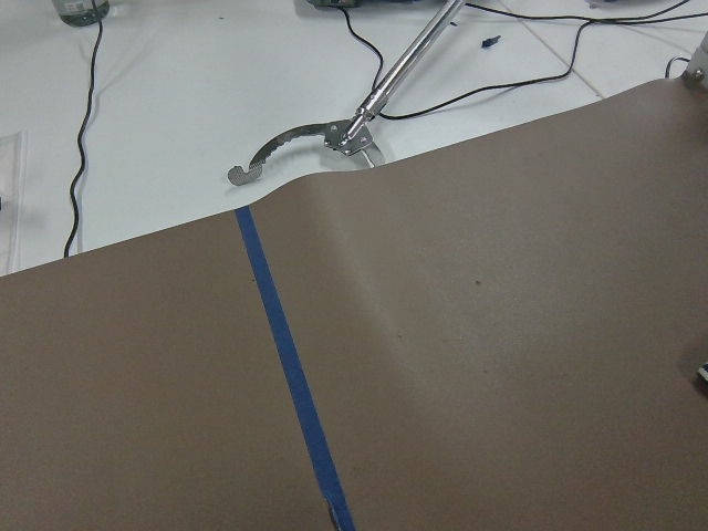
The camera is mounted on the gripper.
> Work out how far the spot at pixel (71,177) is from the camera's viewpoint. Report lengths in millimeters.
Approximately 535 mm.
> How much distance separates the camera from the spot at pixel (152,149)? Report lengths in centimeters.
Close to 55.3 cm.
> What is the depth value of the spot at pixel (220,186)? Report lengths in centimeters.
I'd say 51.7 cm.
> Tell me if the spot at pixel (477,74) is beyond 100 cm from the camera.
No
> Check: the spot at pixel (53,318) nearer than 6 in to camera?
No
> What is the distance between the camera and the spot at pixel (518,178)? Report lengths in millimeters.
It's about 358 mm away.
